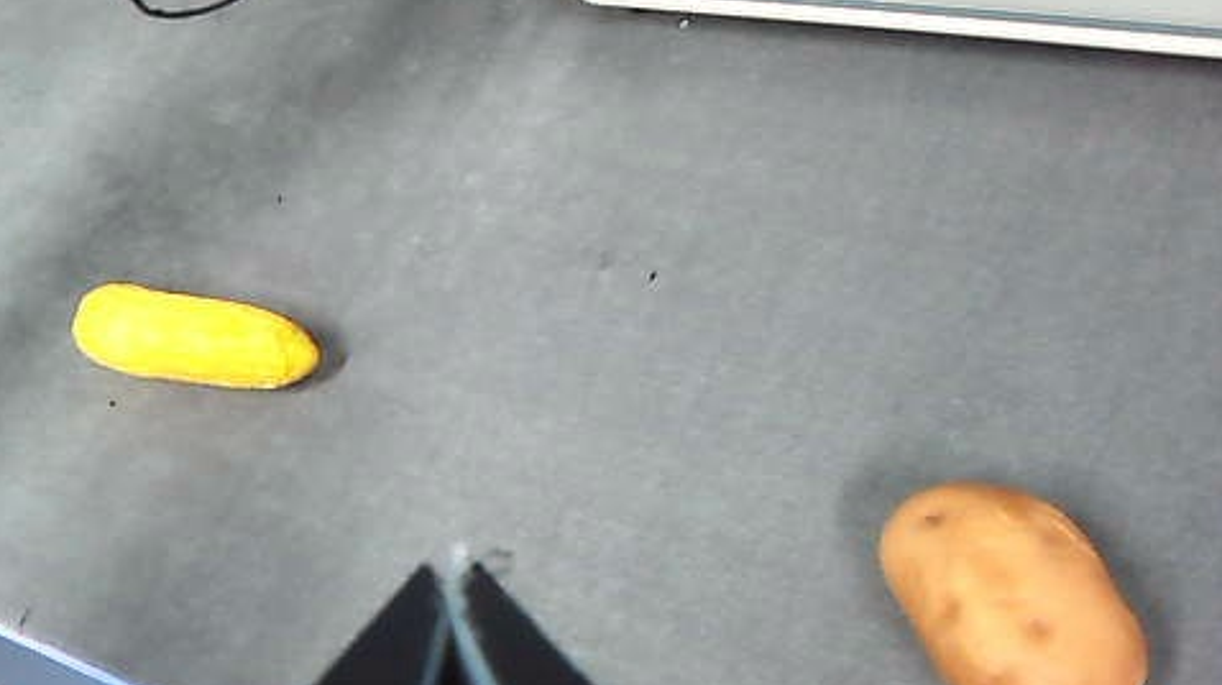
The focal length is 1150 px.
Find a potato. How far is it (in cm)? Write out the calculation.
Location: (1013, 609)
Edge pixels: (932, 659), (1105, 559)
Apparent size = √((1105 - 932)² + (659 - 559)²) = 200 px
True size ≈ 6.1 cm
Depth = focal length × true size / apparent size = 1150 × 6.1 / 200 = 35.1 cm
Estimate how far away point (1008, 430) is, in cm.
44.1
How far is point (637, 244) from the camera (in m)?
0.536
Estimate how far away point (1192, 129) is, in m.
0.476
